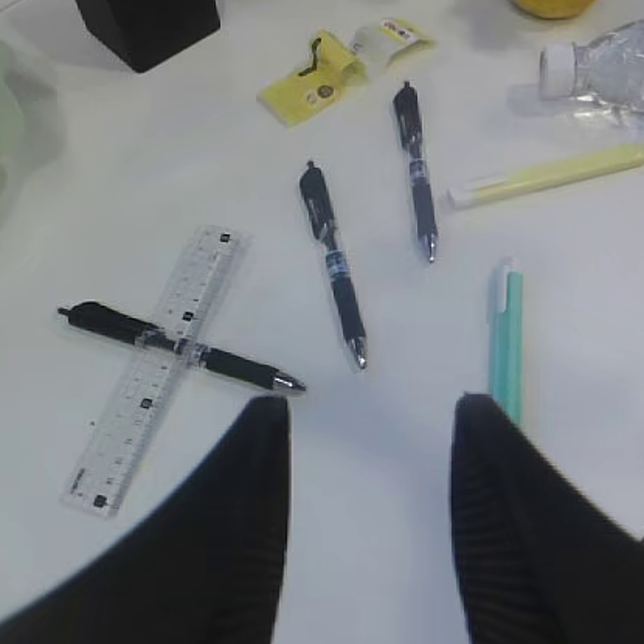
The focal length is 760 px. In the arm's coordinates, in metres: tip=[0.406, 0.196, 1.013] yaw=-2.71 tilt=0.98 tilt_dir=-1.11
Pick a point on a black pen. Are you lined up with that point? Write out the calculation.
Black pen: pixel (312, 182)
Going straight down, the gripper lands: below the image
Error right in the image: about -0.041 m
Error up in the image: about 0.256 m
Image right, in the arm's axes = (cos(yaw), sin(yaw)) = (cos(-2.71), sin(-2.71)) = (-0.908, -0.418)
Image up, in the arm's axes = (-sin(yaw), cos(yaw)) = (0.418, -0.908)
Move = error right * image right + error up * image up = -0.041 * (-0.908, -0.418) + 0.256 * (0.418, -0.908) = (0.144, -0.215) m
Target = tip + move = (0.406, 0.196) + (0.144, -0.215) = (0.550, -0.019) m
Length of the move = sqrt(0.144^2 + (-0.215)^2) = 0.259 m
Lined up (within 0.02 m)? 0.259 >= 0.02, so no
